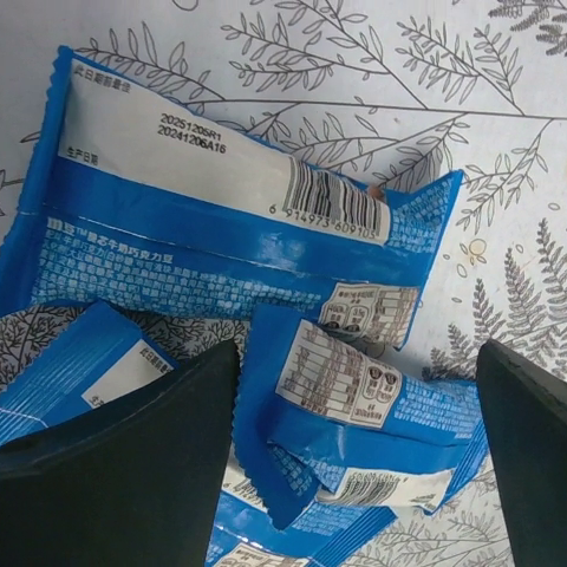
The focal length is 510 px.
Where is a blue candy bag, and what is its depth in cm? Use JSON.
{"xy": [180, 223], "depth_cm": 12.4}
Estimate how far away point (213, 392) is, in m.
0.123
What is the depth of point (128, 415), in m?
0.089
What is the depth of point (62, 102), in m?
0.108
